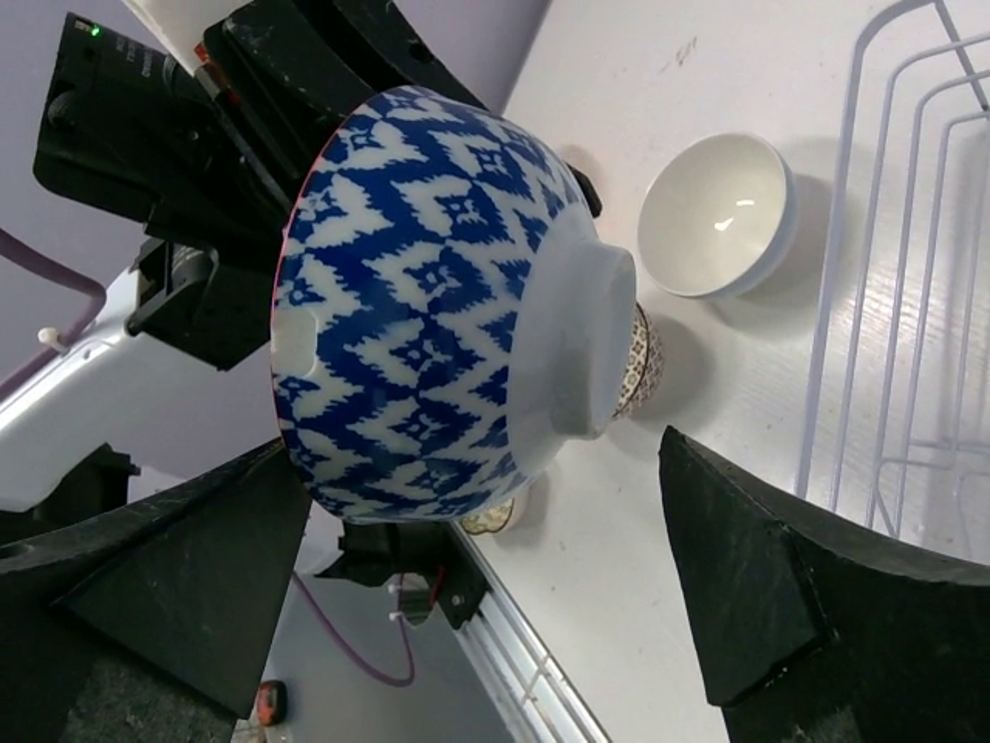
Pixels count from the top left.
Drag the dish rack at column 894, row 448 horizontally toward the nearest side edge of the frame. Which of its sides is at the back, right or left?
Left.

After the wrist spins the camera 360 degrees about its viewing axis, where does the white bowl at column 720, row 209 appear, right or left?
Right.

